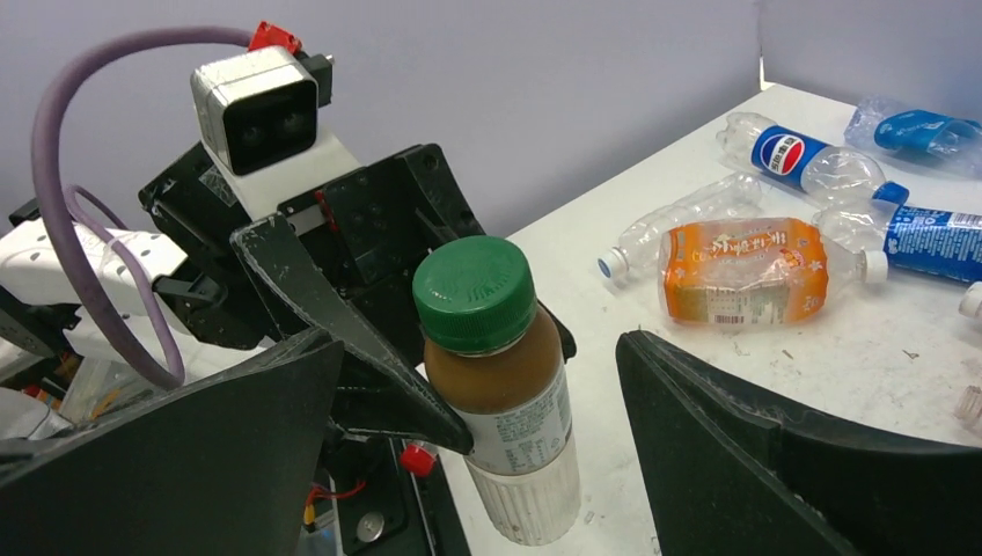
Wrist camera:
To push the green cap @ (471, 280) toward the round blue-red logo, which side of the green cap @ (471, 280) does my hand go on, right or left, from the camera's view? left
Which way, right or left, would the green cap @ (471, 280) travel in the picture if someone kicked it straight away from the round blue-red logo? left
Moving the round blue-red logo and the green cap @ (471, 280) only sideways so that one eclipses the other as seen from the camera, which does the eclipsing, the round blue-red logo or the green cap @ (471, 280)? the green cap
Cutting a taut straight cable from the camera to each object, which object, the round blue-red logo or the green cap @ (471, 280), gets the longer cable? the round blue-red logo
